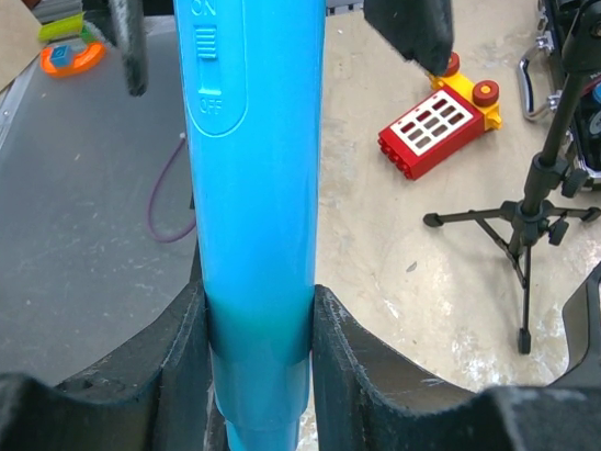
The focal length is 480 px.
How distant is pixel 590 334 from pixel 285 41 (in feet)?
0.441

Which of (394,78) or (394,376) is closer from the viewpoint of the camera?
(394,376)

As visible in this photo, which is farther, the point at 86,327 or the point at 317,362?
the point at 86,327

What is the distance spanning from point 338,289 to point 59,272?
0.368m

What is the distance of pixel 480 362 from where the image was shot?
1.472 feet

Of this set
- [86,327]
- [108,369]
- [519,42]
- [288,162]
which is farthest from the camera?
[519,42]

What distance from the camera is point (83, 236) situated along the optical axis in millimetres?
625

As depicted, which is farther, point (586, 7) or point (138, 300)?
point (138, 300)

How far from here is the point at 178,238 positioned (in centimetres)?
58.8

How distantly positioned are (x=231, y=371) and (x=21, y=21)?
37.82 inches

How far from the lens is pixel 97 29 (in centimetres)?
17.4

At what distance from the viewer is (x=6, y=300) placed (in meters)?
0.600

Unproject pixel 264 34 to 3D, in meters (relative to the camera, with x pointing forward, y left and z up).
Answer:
(0.092, 0.007, 0.037)

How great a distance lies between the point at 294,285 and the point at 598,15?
22.5 cm

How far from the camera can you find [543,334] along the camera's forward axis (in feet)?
1.476

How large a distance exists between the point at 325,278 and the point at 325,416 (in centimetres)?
43.0

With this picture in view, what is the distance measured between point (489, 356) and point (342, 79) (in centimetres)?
41.1

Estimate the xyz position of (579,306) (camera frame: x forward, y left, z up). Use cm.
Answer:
(17.0, -9.6, -2.8)

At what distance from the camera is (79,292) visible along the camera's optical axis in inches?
22.84

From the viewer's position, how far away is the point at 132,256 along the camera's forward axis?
1.936 feet

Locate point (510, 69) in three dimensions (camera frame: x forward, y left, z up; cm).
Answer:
(61.7, -26.1, 19.4)

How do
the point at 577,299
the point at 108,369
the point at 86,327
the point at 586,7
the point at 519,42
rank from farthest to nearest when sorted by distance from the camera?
1. the point at 519,42
2. the point at 86,327
3. the point at 586,7
4. the point at 577,299
5. the point at 108,369

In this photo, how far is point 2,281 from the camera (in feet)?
2.028
